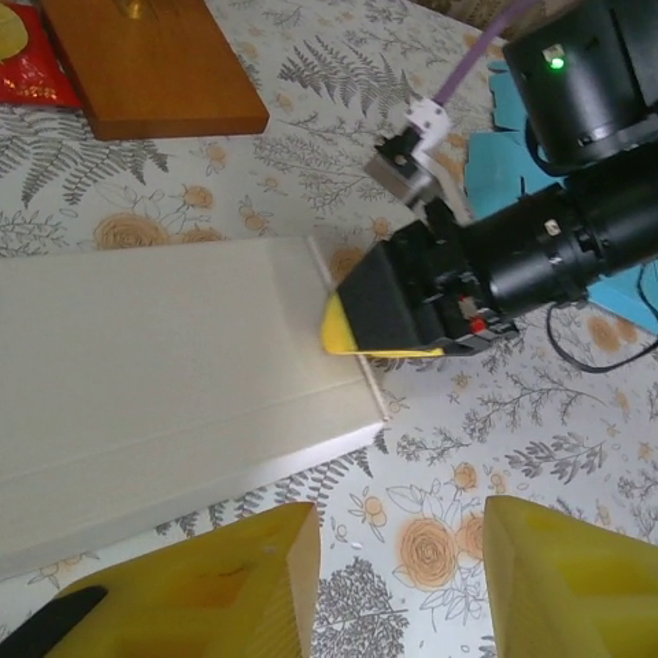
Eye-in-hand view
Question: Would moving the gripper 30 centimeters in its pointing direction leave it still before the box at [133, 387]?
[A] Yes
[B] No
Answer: [B] No

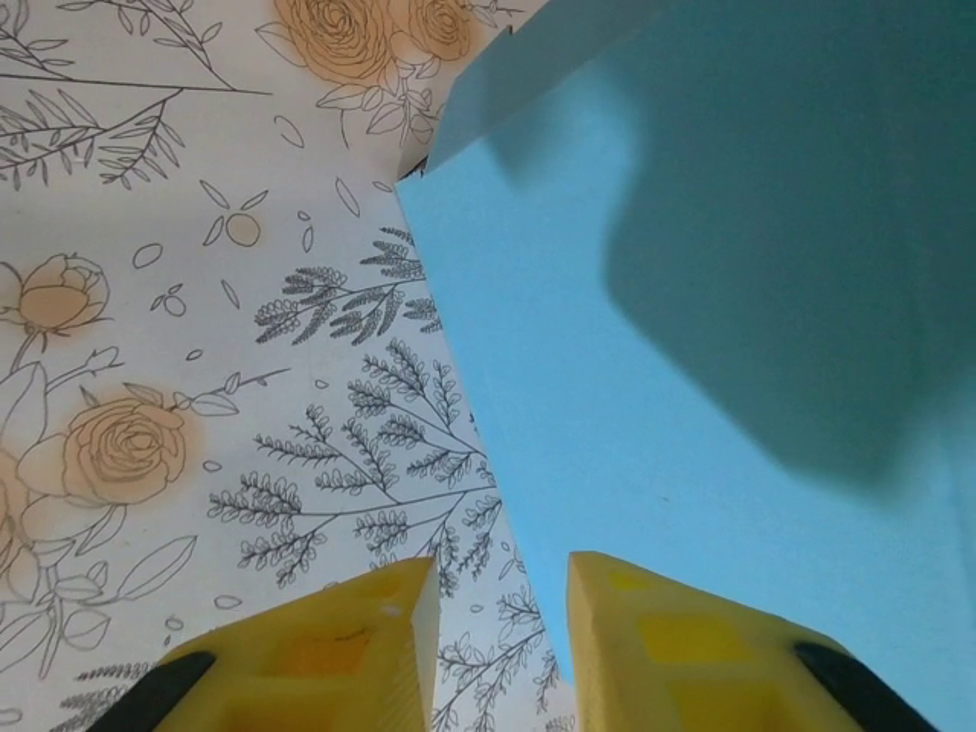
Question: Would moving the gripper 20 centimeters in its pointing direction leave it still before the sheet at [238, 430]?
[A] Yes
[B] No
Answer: [B] No

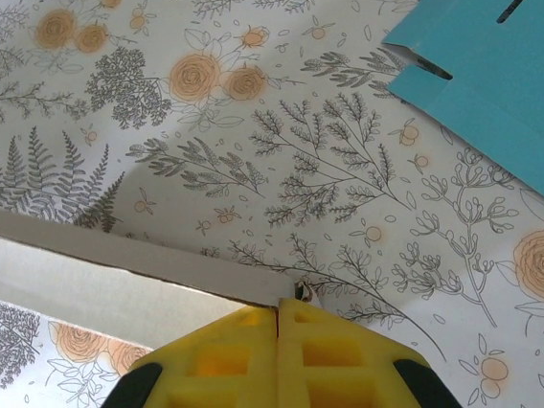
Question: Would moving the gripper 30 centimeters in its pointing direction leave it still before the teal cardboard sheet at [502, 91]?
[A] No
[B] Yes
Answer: [A] No

